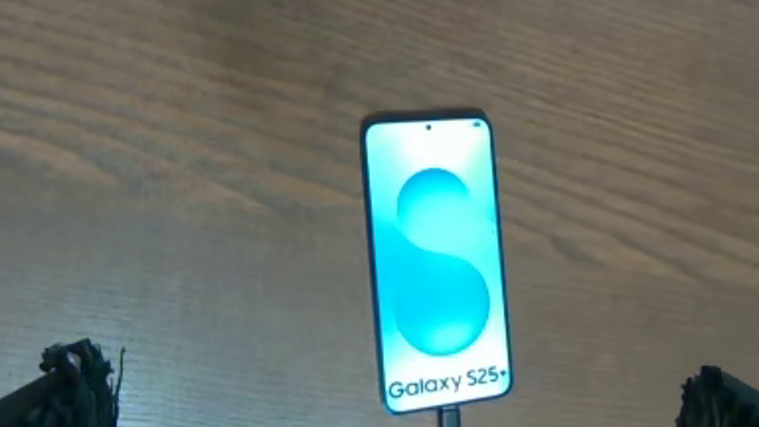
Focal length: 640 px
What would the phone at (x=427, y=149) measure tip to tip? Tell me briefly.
Maybe 16.1 centimetres.
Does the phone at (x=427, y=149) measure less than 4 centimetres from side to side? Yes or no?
No
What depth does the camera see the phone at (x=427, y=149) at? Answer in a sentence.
I'd estimate 35.5 centimetres.
